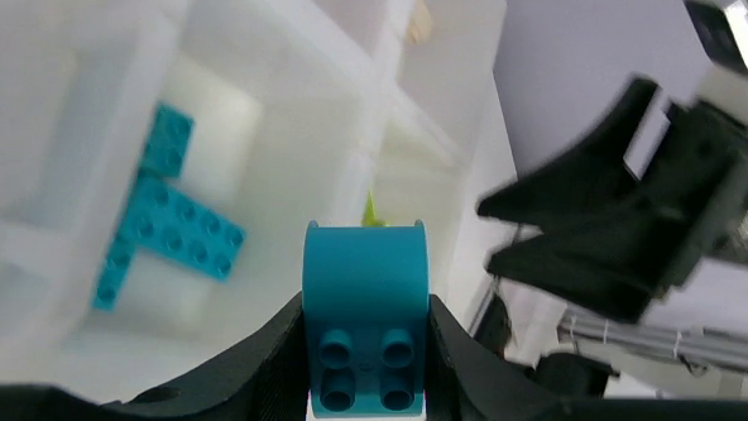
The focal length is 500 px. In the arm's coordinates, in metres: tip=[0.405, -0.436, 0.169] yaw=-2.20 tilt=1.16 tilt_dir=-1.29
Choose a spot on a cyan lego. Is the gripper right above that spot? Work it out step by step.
Cyan lego: at (367, 276)
Going straight down, the gripper lands at: (139, 264)
Offset right in the image ~ -0.022 m, after correcting for the viewing angle (in raw pixels, the point is right of the landing spot)
Offset up in the image ~ 0.011 m, after correcting for the viewing angle (in raw pixels, the point is below the landing spot)
Image right, in the arm's axes = (cos(yaw), sin(yaw)) = (cos(-2.20), sin(-2.20)) = (-0.589, -0.808)
Image up, in the arm's axes = (-sin(yaw), cos(yaw)) = (0.808, -0.589)
Move = offset right * image right + offset up * image up = -0.022 * (-0.589, -0.808) + 0.011 * (0.808, -0.589) = (0.022, 0.011) m
New position = tip + move = (0.405, -0.436) + (0.022, 0.011) = (0.427, -0.425) m
Length of the move = sqrt(0.022**2 + 0.011**2) = 0.025 m
Lined up (within 0.02 m)? 0.025 >= 0.02, so no
